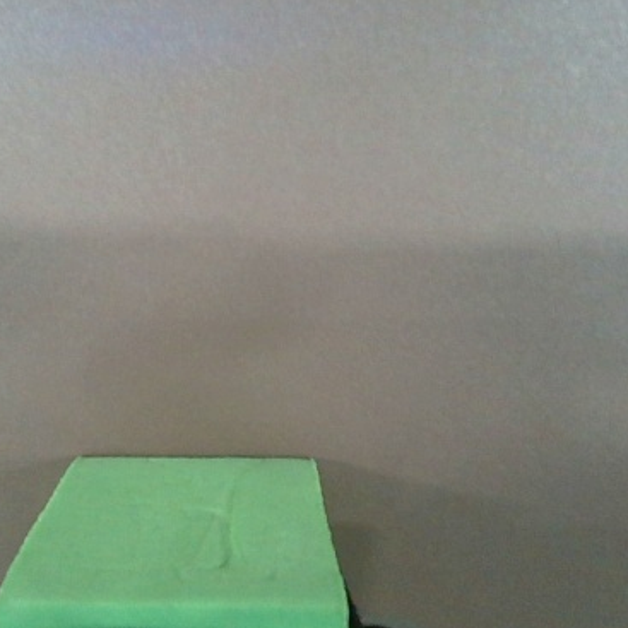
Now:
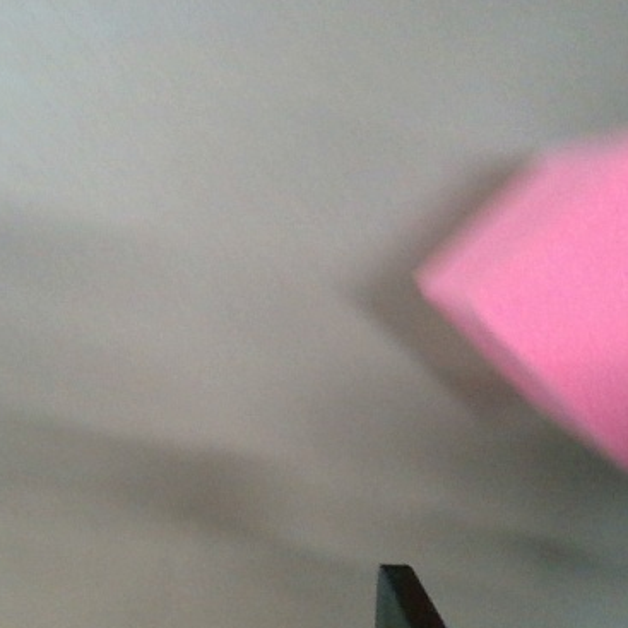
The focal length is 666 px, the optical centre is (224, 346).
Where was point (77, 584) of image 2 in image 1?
out of view
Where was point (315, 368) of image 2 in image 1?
out of view
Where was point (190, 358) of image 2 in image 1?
out of view
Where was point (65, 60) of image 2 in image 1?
out of view
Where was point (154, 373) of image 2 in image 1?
out of view
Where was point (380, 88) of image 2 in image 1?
out of view
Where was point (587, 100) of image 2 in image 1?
out of view
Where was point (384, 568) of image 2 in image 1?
on the gripper
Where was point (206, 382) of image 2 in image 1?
out of view
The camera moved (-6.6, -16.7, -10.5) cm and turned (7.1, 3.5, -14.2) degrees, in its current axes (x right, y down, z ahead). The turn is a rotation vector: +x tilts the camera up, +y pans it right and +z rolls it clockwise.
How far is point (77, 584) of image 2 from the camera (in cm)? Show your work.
Same point in image 1: out of view, so can't triangulate
Depth ≈ 24.7 cm
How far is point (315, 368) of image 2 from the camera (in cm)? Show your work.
Same point in image 1: out of view, so can't triangulate
Depth ≈ 23.2 cm
